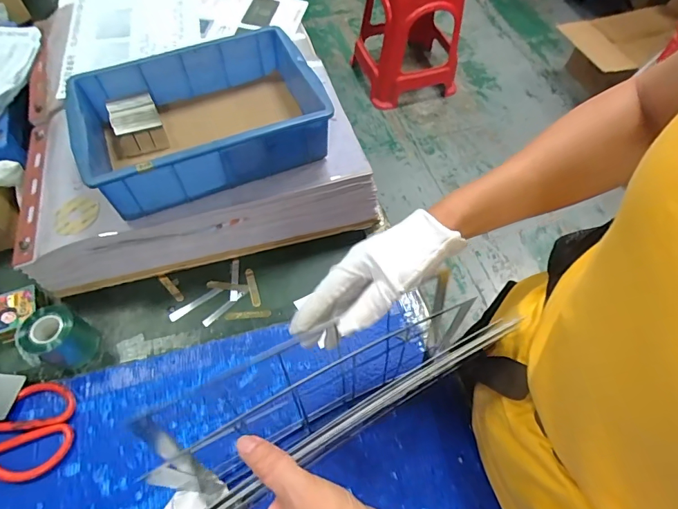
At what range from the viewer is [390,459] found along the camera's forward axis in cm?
47.5

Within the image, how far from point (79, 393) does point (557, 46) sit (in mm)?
2315

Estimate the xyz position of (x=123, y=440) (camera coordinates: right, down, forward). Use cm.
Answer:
(-24.5, 21.1, 47.4)

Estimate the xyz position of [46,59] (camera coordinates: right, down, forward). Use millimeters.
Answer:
(-483, -321, 688)

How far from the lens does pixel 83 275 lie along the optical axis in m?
0.544

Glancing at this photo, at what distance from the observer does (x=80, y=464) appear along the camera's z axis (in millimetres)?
463

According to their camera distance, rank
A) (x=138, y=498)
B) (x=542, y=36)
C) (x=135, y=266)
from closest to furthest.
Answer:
(x=138, y=498), (x=135, y=266), (x=542, y=36)

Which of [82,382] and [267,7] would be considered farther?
[267,7]

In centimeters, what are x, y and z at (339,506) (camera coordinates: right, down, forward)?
(0.0, 16.5, 27.3)

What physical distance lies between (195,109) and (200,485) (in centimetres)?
47.9

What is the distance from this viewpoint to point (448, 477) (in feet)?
1.517

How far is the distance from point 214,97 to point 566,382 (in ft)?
1.861

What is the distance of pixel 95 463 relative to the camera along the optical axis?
0.463m

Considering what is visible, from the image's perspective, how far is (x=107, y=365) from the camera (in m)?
0.523

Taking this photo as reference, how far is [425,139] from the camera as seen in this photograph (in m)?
1.747

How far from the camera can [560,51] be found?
1974 millimetres

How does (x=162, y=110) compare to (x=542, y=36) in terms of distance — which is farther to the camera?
(x=542, y=36)

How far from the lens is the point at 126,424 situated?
48.4 cm

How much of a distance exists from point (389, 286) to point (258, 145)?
9.99 inches

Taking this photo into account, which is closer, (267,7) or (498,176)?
(498,176)

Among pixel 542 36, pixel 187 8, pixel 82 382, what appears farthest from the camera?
pixel 542 36

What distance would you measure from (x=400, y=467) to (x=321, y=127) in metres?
0.406

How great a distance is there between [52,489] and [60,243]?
27.1 cm
